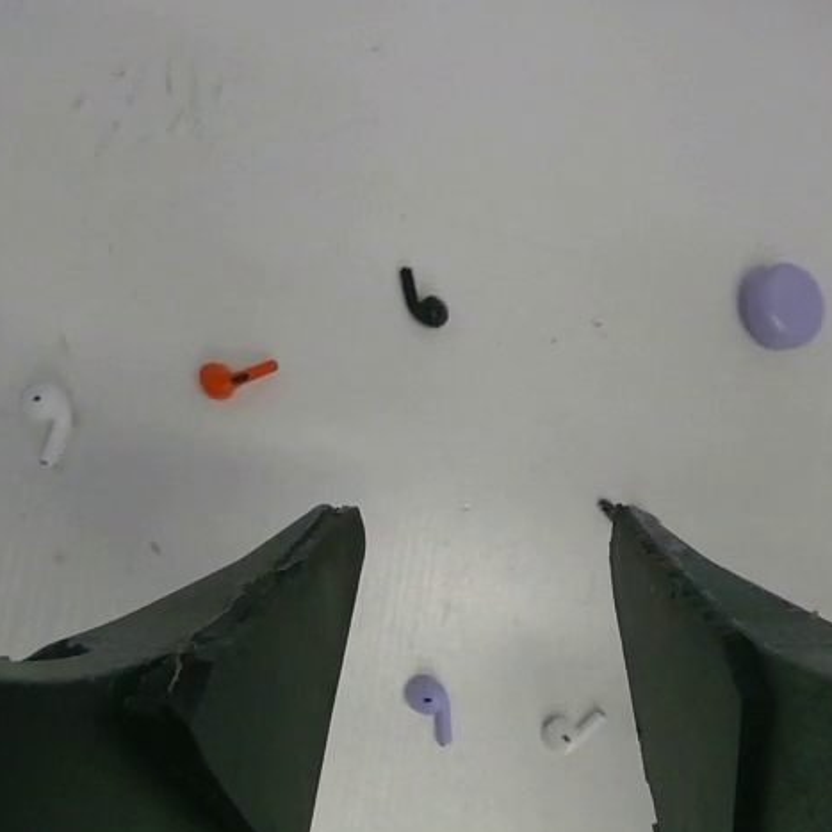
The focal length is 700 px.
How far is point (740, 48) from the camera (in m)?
0.42
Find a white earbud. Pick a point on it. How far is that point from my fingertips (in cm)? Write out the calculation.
Where the fingertips would meet: pixel (480, 519), depth ≈ 14.9 cm
White earbud: pixel (45, 401), depth ≈ 27.4 cm
Forward = object depth - fingertip depth = 27.4 - 14.9 = 12.5 cm
Right of the fingertips ≈ -17.2 cm
Down from the fingertips ≈ -3.1 cm
Straight-line distance = √(forward² + right² + down²) = √(12.5² + (-17.2)² + (-3.1)²) = 21.5 cm
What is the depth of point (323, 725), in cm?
12.2
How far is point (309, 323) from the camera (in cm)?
31.6
